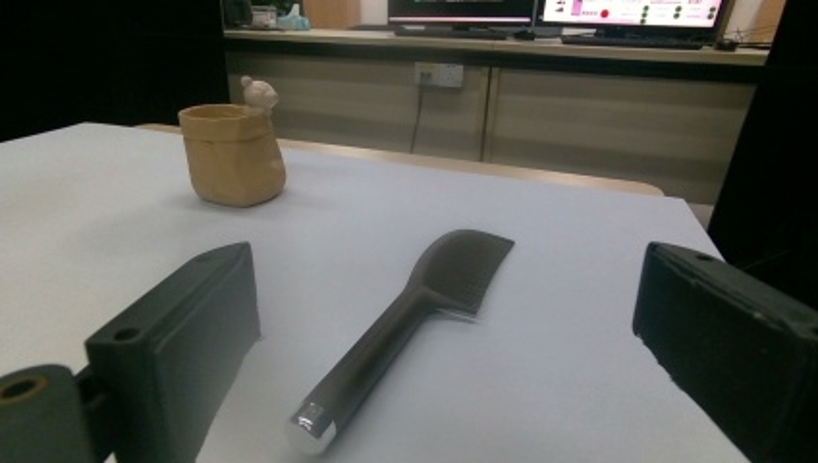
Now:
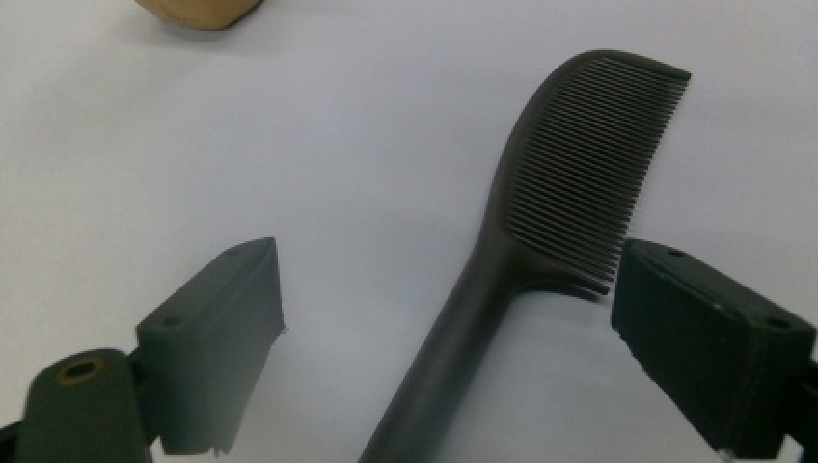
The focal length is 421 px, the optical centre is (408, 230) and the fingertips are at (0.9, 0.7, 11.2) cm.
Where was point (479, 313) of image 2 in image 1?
[401, 319]
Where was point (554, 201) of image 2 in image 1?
[448, 277]
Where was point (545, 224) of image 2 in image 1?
[442, 286]
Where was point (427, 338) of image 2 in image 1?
[367, 331]
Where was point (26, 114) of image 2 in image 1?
[82, 233]
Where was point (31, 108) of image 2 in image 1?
[87, 231]
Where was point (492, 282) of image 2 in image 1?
[411, 305]
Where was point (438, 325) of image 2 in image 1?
[376, 325]
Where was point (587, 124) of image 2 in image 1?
[465, 251]
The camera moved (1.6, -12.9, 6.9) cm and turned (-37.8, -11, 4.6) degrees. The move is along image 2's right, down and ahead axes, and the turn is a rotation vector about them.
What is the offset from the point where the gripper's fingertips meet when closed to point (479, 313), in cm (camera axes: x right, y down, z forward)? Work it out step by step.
In image 1: (401, 319)
Lens distortion: small
Corrected for the turn = (401, 319) rotated by (37.8, 11, -4.6) degrees = (484, 21)
Disparity in y = 21 − 313 = -292 px
Pixels from centre = 21 − 230 = -209 px
Depth = (focal length × move down − pixels from centre × move ahead) / disparity = (421 × (-12.9) − (-209) × 6.9) / (-292) = (-5430.9 − (-1442.1)) / (-292) = -3988.8 / (-292) = 13.7 cm
Right of the camera = (x − centre x) × depth / focal length = (479 − 408) × 13.7 / 421 = 2.3 cm
Down from the camera = (y − centre y) × depth / focal length = (313 − 230) × 13.7 / 421 = 2.7 cm
Offset = (right, down, depth) − fingertips = (2.3, 2.7, 13.7) − (0.9, 0.7, 11.2) = (1.4, 2.0, 2.5) cm
Is that point where the fingertips would close? no
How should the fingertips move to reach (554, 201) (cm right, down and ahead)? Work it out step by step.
In image 1: (448, 277)
Lens distortion: small
Corrected for the turn = (448, 277) rotated by (37.8, 11, -4.6) degrees = (541, -41)
Disparity in y = -41 − 201 = -242 px
Pixels from centre = -41 − 230 = -271 px
Depth = (focal length × move down − pixels from centre × move ahead) / disparity = (421 × (-12.9) − (-271) × 6.9) / (-242) = (-5430.9 − (-1869.9)) / (-242) = -3561 / (-242) = 14.7 cm
Right of the camera = (x − centre x) × depth / focal length = (554 − 408) × 14.7 / 421 = 5.1 cm
Down from the camera = (y − centre y) × depth / focal length = (201 − 230) × 14.7 / 421 = -1.0 cm
Offset = (right, down, depth) − fingertips = (5.1, -1.0, 14.7) − (0.9, 0.7, 11.2) = (4.2, -1.7, 3.5) cm
Is that point where the fingertips would close? no
